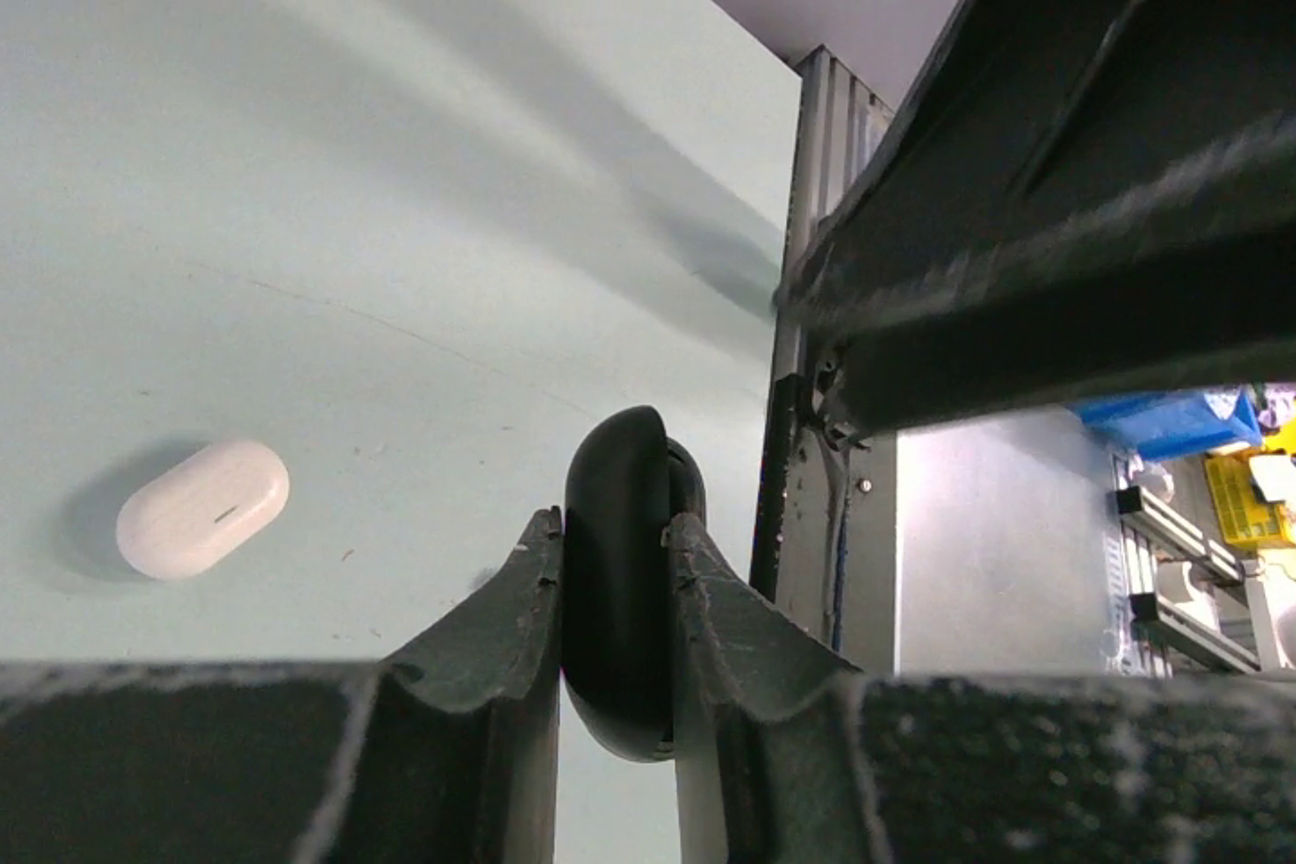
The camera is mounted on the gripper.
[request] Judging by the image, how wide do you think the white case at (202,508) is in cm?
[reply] About 3.9 centimetres across.
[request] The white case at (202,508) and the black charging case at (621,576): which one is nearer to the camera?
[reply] The black charging case is the nearer one.
